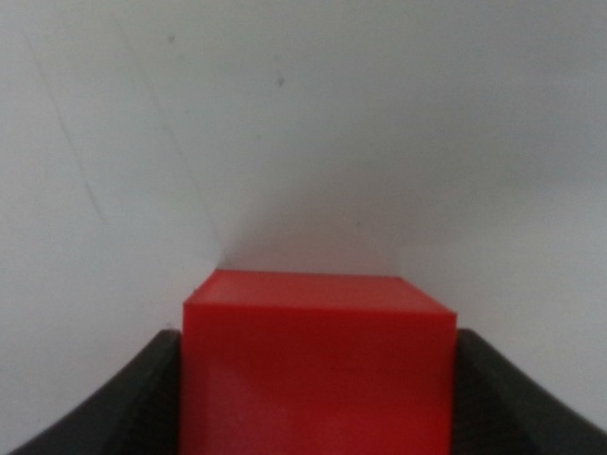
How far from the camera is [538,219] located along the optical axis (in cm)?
15.7

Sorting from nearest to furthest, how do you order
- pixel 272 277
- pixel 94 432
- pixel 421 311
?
1. pixel 94 432
2. pixel 421 311
3. pixel 272 277

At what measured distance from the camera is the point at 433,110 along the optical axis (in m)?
0.15

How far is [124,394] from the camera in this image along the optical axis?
0.09m

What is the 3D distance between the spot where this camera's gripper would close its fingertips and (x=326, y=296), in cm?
1.8

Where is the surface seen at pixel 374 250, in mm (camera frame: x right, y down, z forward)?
(19, 6, 154)

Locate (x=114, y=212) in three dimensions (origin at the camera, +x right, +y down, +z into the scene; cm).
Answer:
(-4.9, -0.4, 14.8)

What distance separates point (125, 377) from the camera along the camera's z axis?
93mm

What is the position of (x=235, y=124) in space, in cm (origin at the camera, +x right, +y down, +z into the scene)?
(-1.8, -2.7, 14.9)

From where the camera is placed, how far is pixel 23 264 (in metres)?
0.15

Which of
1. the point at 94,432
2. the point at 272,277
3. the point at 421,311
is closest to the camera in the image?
the point at 94,432

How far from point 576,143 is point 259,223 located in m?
0.09

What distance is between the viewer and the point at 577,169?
15.6 cm

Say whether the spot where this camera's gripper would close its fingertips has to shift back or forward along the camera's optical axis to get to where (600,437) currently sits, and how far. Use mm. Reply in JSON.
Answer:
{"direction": "back", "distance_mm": 38}

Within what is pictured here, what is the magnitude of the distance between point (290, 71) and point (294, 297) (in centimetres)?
6.2

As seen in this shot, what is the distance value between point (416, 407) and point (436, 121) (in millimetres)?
75

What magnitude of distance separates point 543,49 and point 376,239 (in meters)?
0.07

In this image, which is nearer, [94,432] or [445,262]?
[94,432]

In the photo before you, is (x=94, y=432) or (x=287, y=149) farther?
(x=287, y=149)

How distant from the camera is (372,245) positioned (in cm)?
15.4

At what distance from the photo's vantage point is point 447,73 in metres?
0.15

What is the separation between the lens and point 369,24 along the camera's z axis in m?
0.15

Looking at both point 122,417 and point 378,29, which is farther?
point 378,29

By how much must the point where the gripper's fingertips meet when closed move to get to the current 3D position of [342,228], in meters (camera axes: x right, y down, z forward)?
(0.009, -0.031, 0.034)

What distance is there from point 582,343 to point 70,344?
13.8 cm

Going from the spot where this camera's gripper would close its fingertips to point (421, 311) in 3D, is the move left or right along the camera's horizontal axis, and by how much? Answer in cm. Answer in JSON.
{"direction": "right", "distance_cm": 2.3}

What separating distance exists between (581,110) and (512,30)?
2.8 centimetres
